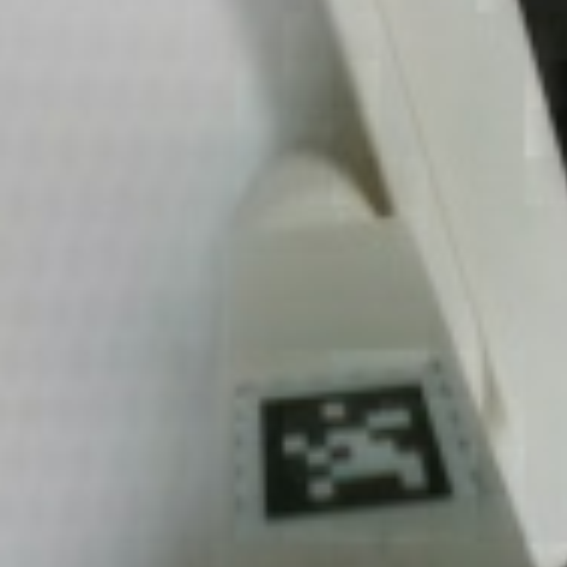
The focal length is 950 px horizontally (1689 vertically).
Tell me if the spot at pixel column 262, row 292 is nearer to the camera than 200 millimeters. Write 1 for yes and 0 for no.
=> 1
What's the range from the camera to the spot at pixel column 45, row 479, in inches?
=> It's about 7.6 inches away.
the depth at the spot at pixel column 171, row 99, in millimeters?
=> The depth is 187 millimeters.
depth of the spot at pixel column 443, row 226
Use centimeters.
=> 16.8 centimeters or so.
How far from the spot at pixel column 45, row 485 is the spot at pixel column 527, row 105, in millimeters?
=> Close to 103 millimeters.
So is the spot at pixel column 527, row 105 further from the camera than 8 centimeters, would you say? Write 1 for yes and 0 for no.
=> 1
